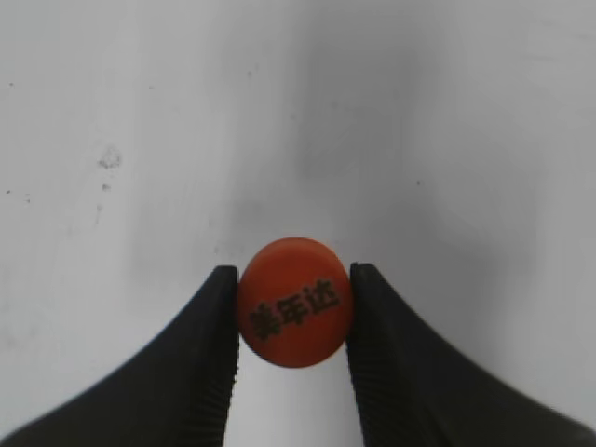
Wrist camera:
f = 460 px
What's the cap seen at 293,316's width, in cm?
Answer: Approx. 3 centimeters
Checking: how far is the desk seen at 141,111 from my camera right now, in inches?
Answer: Approx. 6 inches
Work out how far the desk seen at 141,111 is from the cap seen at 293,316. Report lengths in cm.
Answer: Approx. 10 centimeters
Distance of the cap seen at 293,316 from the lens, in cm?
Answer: Approx. 11 centimeters
